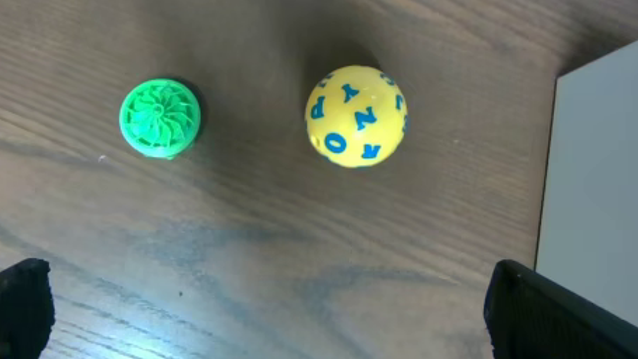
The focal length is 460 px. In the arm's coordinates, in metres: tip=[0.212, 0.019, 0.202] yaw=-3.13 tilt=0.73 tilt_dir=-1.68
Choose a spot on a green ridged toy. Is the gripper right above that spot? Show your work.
Green ridged toy: at (161, 107)
Where the gripper would land: (227, 258)
Gap right in the image ≈ -0.045 m
Gap up in the image ≈ 0.094 m
Image right, in the arm's axes = (cos(yaw), sin(yaw)) = (cos(-3.13), sin(-3.13)) = (-1.000, -0.012)
Image up, in the arm's axes = (-sin(yaw), cos(yaw)) = (0.012, -1.000)
Move = gap right × image right + gap up × image up = -0.045 × (-1.000, -0.012) + 0.094 × (0.012, -1.000) = (0.046, -0.093) m
Target = tip + move = (0.212, 0.019) + (0.046, -0.093) = (0.258, -0.074) m
Length of the move = √(0.046² + (-0.093)²) = 0.104 m
Lined up (within 0.02 m)? 0.104 ≥ 0.02, so no
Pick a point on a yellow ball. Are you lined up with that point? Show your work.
Yellow ball: at (358, 118)
Where the gripper would land: (227, 258)
Gap right in the image ≈ 0.073 m
Gap up in the image ≈ 0.080 m
Image right, in the arm's axes = (cos(yaw), sin(yaw)) = (cos(-3.13), sin(-3.13)) = (-1.000, -0.012)
Image up, in the arm's axes = (-sin(yaw), cos(yaw)) = (0.012, -1.000)
Move = gap right × image right + gap up × image up = 0.073 × (-1.000, -0.012) + 0.080 × (0.012, -1.000) = (-0.072, -0.081) m
Target = tip + move = (0.212, 0.019) + (-0.072, -0.081) = (0.140, -0.062) m
Length of the move = √((-0.072)² + (-0.081)²) = 0.108 m
Lined up (within 0.02 m)? 0.108 ≥ 0.02, so no
